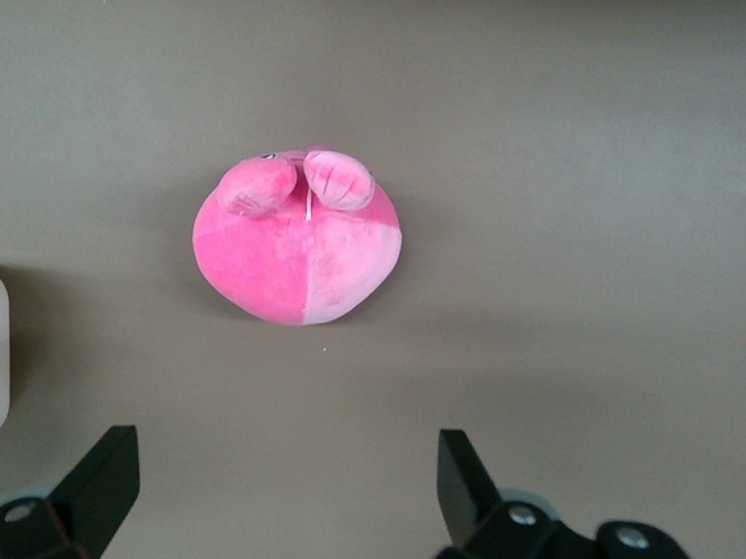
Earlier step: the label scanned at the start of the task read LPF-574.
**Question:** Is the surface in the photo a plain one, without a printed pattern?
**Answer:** Yes, it's plain.

**Question:** how far from the toy at pixel <298, 247> are the gripper tips right now
(in inches) Round it. Return JSON.
**Answer:** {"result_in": 10}

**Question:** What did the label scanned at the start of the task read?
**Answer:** LPF-574

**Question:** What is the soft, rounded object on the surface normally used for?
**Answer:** It looks like a plush toy, which is normally used for playing with or cuddling.

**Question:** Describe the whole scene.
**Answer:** A pink plush toy with two rounded, ear-like flaps rests on a plain grey surface. Two black gripper fingers reach in from the bottom of the photo, and part of a white object shows at the left edge.

